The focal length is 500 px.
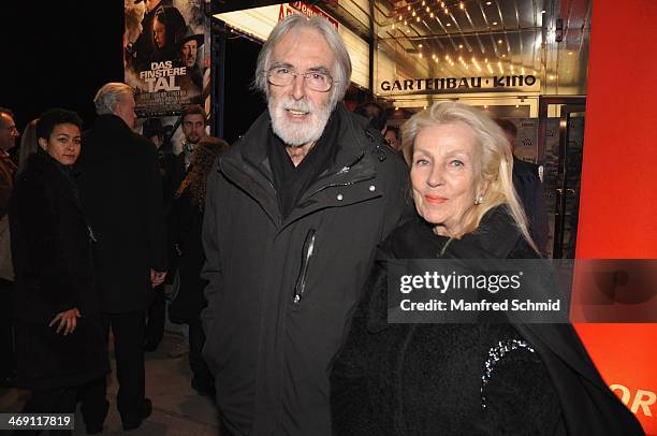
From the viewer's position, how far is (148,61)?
23.4 ft

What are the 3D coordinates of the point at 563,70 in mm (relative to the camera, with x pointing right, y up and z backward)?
(4790, 3014, -10117)

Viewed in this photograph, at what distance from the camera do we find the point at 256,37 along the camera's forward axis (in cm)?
613

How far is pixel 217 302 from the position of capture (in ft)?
6.77

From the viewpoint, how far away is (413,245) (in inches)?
62.1

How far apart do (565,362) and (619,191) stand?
1861 millimetres

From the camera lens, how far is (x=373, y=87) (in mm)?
10445

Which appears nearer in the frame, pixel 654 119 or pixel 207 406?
pixel 654 119

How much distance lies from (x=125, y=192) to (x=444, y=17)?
25.3 feet

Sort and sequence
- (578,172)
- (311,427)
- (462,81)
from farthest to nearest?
(462,81) > (578,172) > (311,427)

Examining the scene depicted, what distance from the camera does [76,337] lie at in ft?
9.34

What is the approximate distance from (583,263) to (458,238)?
179cm

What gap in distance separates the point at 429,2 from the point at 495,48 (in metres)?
2.10

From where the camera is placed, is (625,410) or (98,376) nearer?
(625,410)

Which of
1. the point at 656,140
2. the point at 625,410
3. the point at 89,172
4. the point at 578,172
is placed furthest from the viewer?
the point at 578,172

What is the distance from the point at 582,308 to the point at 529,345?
1.94 metres

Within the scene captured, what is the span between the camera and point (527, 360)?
4.37ft

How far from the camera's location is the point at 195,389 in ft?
13.9

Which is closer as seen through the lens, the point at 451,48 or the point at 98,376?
the point at 98,376

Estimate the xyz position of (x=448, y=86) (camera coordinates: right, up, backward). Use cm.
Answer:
(238, 262, -986)

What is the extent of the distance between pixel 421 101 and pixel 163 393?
24.8ft

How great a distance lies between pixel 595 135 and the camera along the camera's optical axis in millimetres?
2791

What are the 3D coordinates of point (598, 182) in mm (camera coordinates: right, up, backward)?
(1537, 205, -2820)
